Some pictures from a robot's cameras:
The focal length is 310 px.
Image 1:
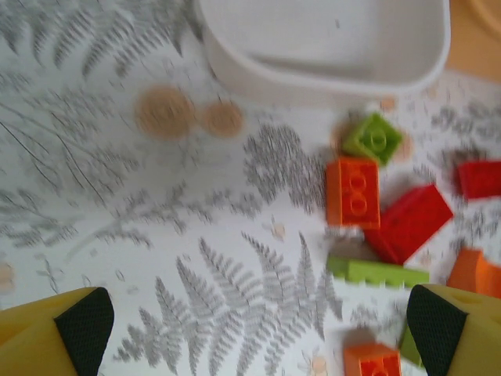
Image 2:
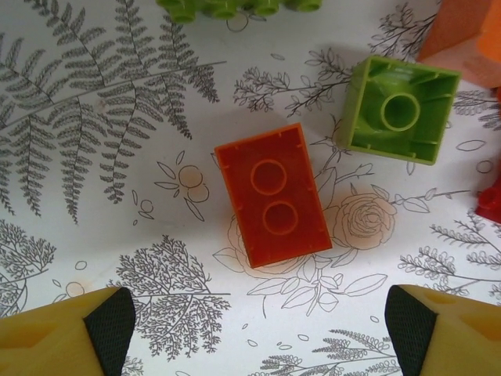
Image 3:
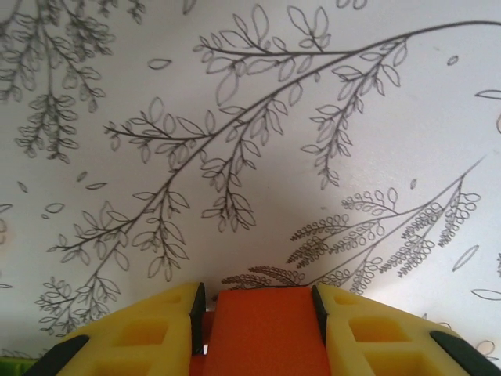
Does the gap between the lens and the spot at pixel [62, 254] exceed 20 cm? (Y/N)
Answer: N
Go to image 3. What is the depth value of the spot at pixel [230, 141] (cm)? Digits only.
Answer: 8.3
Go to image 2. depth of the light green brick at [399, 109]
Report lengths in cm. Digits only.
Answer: 11.0
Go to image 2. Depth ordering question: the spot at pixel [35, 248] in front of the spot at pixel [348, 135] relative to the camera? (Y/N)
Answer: N
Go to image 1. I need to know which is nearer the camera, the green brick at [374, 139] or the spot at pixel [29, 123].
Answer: spot at pixel [29, 123]
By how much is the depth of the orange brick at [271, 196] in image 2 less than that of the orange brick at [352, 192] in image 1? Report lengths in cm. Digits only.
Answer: 10.3
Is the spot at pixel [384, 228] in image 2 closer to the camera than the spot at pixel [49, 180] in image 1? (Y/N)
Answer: Y
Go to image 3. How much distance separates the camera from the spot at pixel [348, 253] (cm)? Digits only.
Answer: 9.5
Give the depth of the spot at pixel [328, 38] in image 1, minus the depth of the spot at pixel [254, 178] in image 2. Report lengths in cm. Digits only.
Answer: 13.7
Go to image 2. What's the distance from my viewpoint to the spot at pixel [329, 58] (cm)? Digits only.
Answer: 12.3
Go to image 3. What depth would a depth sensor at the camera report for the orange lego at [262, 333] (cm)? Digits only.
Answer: 7.8
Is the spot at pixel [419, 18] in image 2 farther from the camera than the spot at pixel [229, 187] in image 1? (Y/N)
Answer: N
